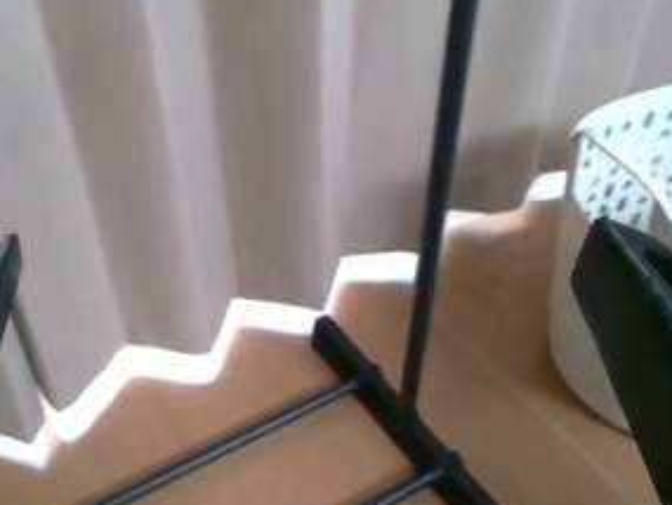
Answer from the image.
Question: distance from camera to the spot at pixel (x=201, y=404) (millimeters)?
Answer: 1046 millimeters.

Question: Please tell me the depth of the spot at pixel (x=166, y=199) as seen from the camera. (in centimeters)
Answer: 89.8 centimeters.

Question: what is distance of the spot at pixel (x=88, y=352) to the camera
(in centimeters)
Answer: 97.8 centimeters.

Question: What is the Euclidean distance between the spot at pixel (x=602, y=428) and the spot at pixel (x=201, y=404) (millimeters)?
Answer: 532 millimeters.

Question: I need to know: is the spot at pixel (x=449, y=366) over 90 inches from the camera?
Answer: Nope.

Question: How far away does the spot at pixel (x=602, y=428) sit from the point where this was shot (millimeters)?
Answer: 1046 millimeters.

